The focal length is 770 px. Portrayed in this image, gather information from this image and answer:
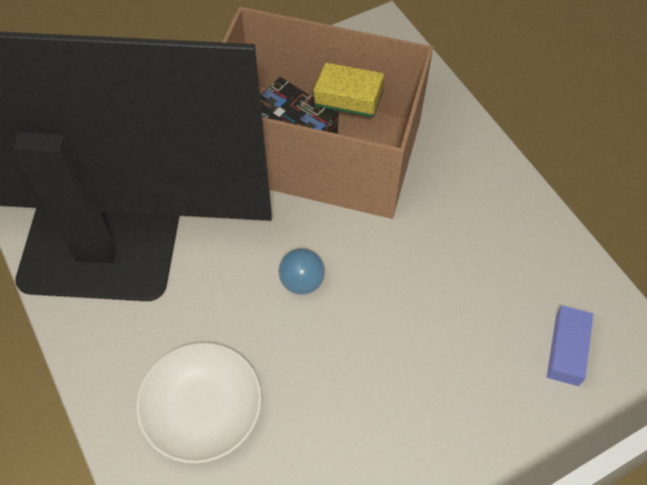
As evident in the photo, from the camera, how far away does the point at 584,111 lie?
2287 millimetres

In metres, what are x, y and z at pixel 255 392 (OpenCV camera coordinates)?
(-0.090, 0.197, 1.010)

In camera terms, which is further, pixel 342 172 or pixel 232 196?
pixel 342 172

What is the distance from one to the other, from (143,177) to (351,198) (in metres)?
0.328

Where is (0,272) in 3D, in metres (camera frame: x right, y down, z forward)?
(-0.844, 0.077, 2.008)

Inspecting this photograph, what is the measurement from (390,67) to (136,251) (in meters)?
0.474

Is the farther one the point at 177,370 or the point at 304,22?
the point at 304,22

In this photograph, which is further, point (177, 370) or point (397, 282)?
point (397, 282)

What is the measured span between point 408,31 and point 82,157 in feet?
2.228

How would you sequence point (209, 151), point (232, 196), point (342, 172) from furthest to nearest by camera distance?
point (342, 172)
point (232, 196)
point (209, 151)

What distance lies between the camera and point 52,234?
1147 mm

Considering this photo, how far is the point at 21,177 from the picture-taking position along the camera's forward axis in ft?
3.246

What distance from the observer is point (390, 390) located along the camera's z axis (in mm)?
1039

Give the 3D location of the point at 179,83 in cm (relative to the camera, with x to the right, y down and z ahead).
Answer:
(-15.3, -16.9, 81.5)

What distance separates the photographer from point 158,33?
244.1 centimetres

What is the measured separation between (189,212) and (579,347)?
0.557m

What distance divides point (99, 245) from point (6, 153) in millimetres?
189

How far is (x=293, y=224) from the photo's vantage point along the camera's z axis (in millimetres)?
1170

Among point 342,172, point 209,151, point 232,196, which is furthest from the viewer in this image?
point 342,172

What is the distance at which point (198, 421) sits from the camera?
1012 mm

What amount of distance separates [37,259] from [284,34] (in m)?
0.500

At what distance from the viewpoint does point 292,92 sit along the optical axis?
1180 mm

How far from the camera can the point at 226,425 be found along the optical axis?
1.009 m
